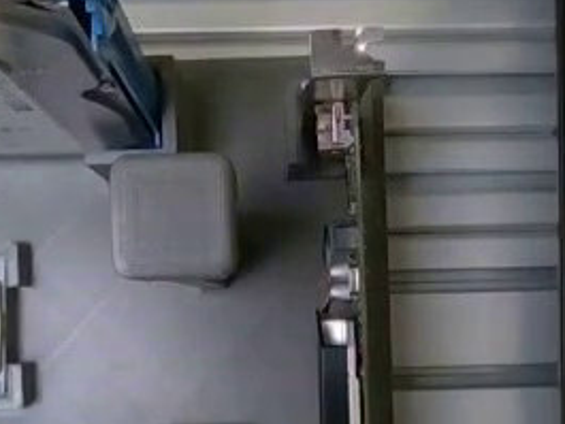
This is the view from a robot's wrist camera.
### Depth estimate for the gpu at (350,412), please. In mm, please. Digits only.
254

### Estimate the camera's range to the grey tray at (82,371). In mm, please. Digits only.
326

### How much distance lies between the gpu at (350,412) and the spot at pixel (359,45), point to point (mm)? Digits only.
108

